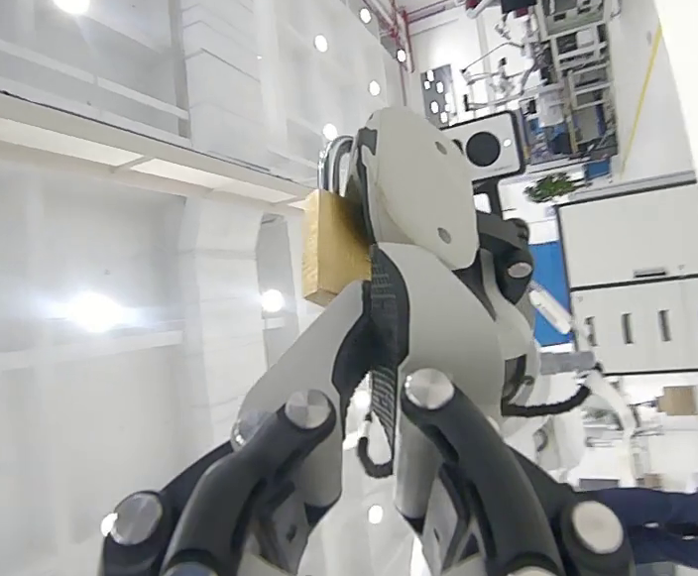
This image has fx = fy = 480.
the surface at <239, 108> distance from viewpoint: 4.50 meters
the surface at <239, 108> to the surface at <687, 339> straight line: 4.08 meters
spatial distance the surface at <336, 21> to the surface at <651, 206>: 5.33 meters
